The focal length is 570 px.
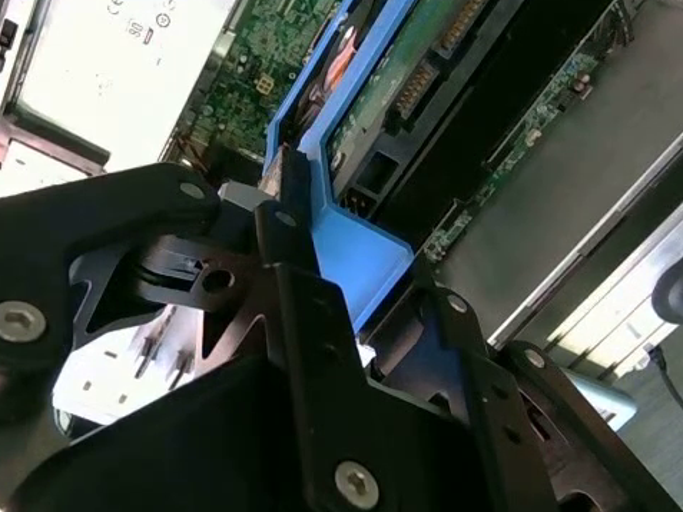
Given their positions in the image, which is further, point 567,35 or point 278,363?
point 567,35

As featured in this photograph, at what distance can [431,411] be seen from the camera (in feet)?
0.308

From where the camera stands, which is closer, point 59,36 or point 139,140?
point 59,36

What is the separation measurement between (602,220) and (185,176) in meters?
0.283

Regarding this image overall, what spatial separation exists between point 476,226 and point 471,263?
0.150ft

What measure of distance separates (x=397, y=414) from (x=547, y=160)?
0.387m

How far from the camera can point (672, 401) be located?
1.869 meters

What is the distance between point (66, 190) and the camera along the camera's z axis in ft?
0.288

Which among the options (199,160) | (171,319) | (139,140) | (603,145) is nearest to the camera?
(139,140)

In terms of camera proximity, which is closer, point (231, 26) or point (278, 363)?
point (278, 363)

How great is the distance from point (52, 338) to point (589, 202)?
1.127ft

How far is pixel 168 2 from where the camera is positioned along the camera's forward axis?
0.851 ft

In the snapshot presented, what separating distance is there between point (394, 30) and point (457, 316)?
7.4 centimetres

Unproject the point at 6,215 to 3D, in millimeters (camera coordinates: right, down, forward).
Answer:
(-48, -6, 77)

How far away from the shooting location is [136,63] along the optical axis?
0.273 m

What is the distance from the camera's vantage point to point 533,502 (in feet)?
0.258

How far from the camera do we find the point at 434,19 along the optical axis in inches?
4.92

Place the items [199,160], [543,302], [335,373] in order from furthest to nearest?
[199,160]
[543,302]
[335,373]

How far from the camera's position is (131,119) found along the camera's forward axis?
28.7cm

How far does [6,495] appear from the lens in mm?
58

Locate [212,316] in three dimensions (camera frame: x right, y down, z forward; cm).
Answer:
(-2.5, 1.2, 10.8)

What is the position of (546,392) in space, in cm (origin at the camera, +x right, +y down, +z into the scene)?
(4.0, 2.7, 11.4)

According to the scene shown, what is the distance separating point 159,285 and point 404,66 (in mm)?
74
